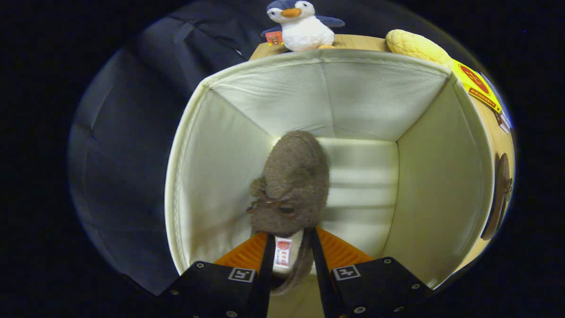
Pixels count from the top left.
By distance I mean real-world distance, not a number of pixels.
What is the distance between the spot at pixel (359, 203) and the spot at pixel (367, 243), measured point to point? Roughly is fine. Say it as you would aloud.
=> seventy-five millimetres
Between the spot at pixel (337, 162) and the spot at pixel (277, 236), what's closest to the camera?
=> the spot at pixel (277, 236)
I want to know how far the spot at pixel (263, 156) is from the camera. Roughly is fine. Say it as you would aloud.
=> one hundred ninety-four millimetres
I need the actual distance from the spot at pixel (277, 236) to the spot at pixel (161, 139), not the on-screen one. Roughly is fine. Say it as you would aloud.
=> five hundred eighty-two millimetres
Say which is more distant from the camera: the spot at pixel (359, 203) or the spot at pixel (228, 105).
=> the spot at pixel (359, 203)
